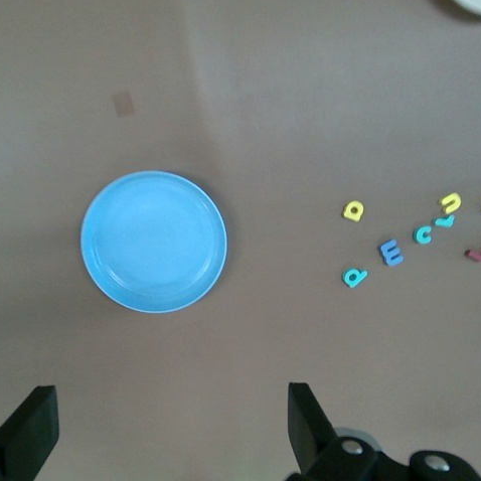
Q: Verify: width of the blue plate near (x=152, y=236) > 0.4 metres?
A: No.
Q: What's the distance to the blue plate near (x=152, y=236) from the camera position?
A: 0.549 metres.
